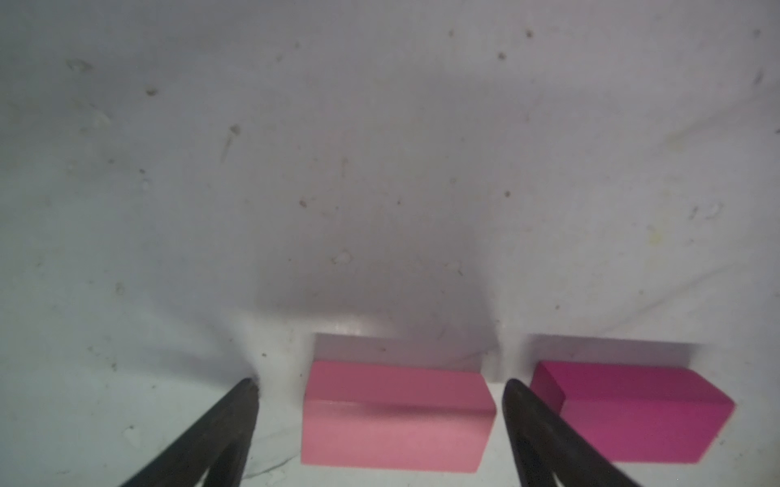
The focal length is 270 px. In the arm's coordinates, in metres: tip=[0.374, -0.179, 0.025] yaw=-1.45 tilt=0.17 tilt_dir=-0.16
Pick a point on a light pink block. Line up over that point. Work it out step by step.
Light pink block: at (397, 414)
Going straight down, the gripper lands at: (383, 394)
Offset right in the picture ≈ 0.005 m
Offset up in the picture ≈ 0.004 m
Picture right, in the arm's axes = (cos(yaw), sin(yaw)) = (cos(-1.45), sin(-1.45)) = (0.121, -0.993)
Picture up, in the arm's axes = (-sin(yaw), cos(yaw)) = (0.993, 0.121)
Move = offset right × picture right + offset up × picture up = 0.005 × (0.121, -0.993) + 0.004 × (0.993, 0.121) = (0.005, -0.004) m
Target = tip + move = (0.374, -0.179) + (0.005, -0.004) = (0.379, -0.183) m
Distance to move = √(0.005² + (-0.004)²) = 0.006 m
Lined up to begin with (within 0.02 m)? 0.006 < 0.02, so yes
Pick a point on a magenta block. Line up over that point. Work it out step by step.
Magenta block: at (629, 412)
Going straight down, the gripper lands at: (383, 394)
Offset right in the picture ≈ 0.080 m
Offset up in the picture ≈ 0.000 m
Picture right, in the arm's axes = (cos(yaw), sin(yaw)) = (cos(-1.45), sin(-1.45)) = (0.121, -0.993)
Picture up, in the arm's axes = (-sin(yaw), cos(yaw)) = (0.993, 0.121)
Move = offset right × picture right + offset up × picture up = 0.080 × (0.121, -0.993) + 0.000 × (0.993, 0.121) = (0.010, -0.079) m
Target = tip + move = (0.374, -0.179) + (0.010, -0.079) = (0.384, -0.258) m
Distance to move = √(0.010² + (-0.079)²) = 0.080 m
Lined up to begin with (within 0.02 m)? 0.080 ≥ 0.02, so no
